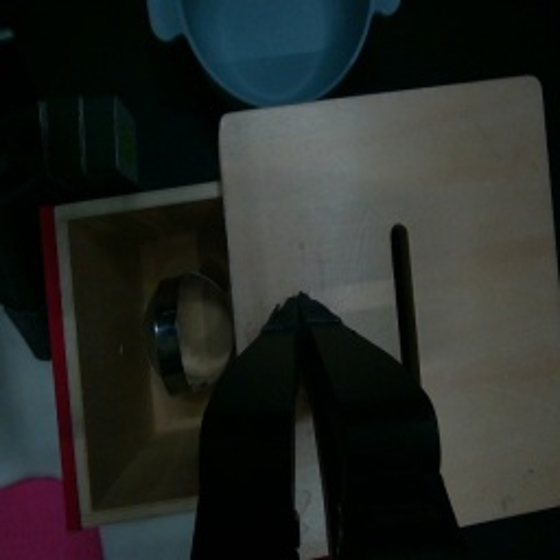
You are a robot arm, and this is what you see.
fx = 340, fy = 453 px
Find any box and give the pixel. (x=462, y=219)
